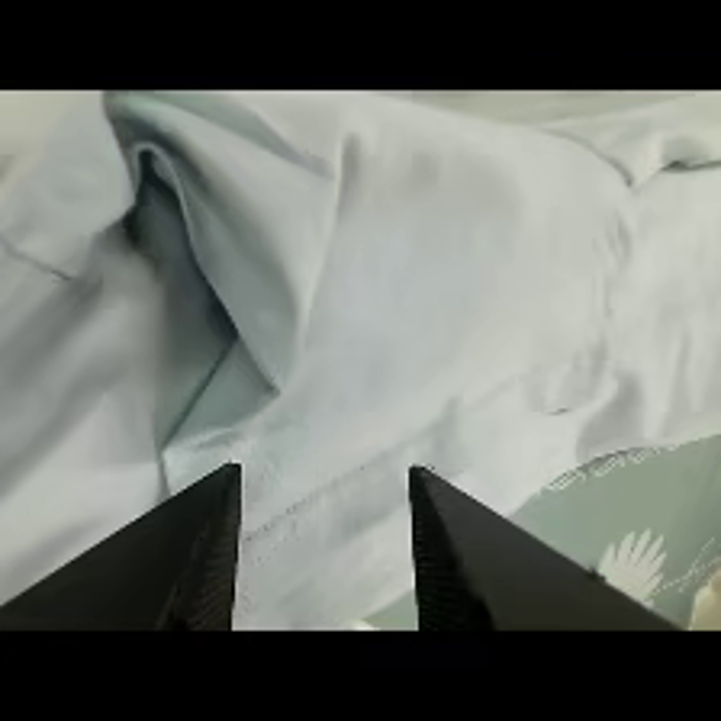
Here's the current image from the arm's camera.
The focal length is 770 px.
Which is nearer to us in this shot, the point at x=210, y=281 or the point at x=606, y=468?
The point at x=210, y=281.
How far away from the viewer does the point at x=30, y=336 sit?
7.3 inches.
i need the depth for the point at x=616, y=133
11.4 inches.
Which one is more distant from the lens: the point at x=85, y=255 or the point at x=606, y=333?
The point at x=606, y=333.
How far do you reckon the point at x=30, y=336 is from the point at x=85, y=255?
0.9 inches.
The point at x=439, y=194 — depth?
9.7 inches.
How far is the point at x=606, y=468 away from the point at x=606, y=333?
3.5 inches.
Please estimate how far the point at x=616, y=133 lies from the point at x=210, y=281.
6.9 inches.
